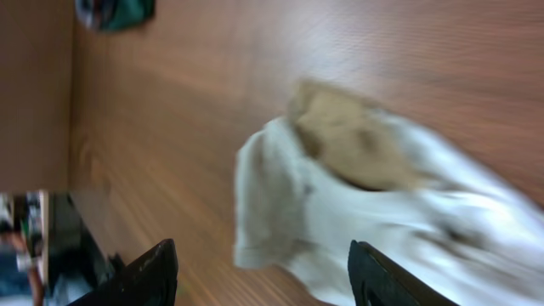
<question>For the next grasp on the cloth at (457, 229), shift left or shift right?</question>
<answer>Right.</answer>
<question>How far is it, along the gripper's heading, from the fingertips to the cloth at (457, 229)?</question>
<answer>Roughly 5.8 centimetres.</answer>
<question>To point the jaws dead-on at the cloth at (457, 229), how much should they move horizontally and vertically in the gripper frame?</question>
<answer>Right 11.2 centimetres, down 3.8 centimetres.</answer>
